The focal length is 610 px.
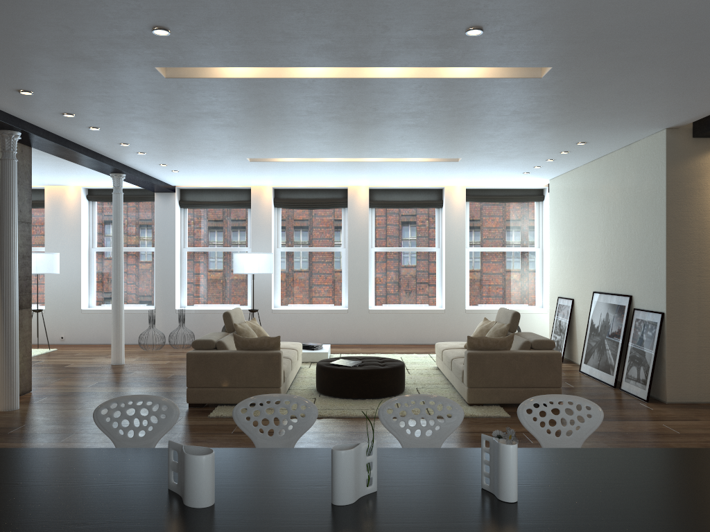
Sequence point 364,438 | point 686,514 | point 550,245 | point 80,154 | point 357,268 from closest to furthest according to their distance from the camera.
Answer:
point 686,514 → point 364,438 → point 80,154 → point 550,245 → point 357,268

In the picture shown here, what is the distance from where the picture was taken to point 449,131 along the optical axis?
684 centimetres

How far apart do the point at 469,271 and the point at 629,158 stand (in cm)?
479

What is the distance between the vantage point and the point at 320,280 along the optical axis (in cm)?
1202

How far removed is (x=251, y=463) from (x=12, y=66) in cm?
386

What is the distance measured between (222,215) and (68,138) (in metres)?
4.90

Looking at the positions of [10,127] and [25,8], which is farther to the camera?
[10,127]

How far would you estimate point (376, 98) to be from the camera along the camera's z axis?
18.0 feet

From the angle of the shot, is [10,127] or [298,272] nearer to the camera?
[10,127]

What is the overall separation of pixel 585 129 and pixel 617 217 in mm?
1687

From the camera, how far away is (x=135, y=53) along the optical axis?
4.34 m

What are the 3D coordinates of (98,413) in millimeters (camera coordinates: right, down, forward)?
(-1282, 741, 3076)

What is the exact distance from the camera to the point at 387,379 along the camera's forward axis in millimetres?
6854

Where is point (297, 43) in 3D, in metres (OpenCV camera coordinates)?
(-0.39, -1.50, 4.15)

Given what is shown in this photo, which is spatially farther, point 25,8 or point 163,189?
point 163,189

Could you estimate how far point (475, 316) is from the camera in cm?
1169

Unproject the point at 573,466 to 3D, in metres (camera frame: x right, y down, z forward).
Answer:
(0.83, 0.77, 2.34)

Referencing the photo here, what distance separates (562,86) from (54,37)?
387 cm

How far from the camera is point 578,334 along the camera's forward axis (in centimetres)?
931

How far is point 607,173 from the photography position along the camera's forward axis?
8.24m

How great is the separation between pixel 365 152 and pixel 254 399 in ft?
18.0

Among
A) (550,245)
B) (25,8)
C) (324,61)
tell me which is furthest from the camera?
(550,245)

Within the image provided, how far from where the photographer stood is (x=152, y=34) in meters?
3.98
